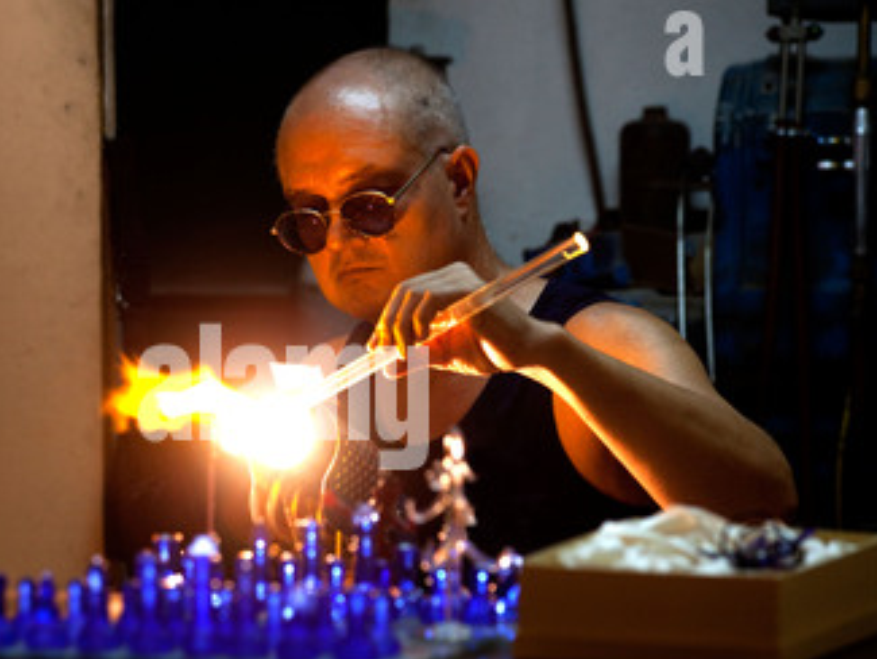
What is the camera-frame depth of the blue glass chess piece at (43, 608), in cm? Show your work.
Edges: (46, 573), (46, 652)
Real span parallel to the image plane: about 11.3 cm
Span in the image = 652 - 573 = 79 px
Focal length: about 1420 px
Distance from the camera = focal length * real span / span in the image = 1420 * 11.3 / 79 = 203.1 cm
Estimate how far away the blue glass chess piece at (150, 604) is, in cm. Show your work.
Edges: (148, 550), (148, 656)
Real span parallel to the image plane: about 15.1 cm
Span in the image = 656 - 550 = 106 px
Distance from the camera = focal length * real span / span in the image = 1420 * 15.1 / 106 = 202.3 cm
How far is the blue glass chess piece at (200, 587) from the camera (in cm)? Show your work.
Edges: (204, 533), (196, 655)
Real span parallel to the image plane: about 17.5 cm
Span in the image = sqrt((204 - 196)^2 + (655 - 533)^2) = 122 px
Distance from the camera = focal length * real span / span in the image = 1420 * 17.5 / 122 = 203.7 cm
